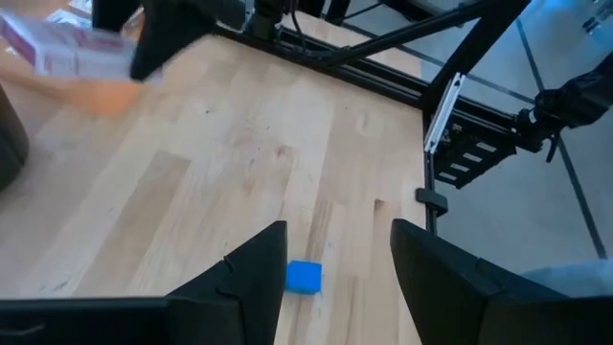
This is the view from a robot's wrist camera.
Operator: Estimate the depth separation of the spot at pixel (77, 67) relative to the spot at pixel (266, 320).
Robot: Roughly 14.5 cm
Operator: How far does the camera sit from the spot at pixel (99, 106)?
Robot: Roughly 43.2 cm
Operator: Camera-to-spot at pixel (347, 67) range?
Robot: Roughly 62.1 cm
